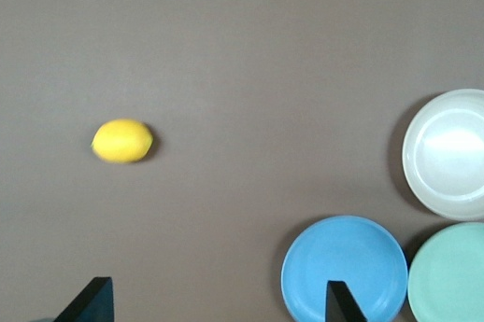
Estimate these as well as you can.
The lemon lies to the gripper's left.
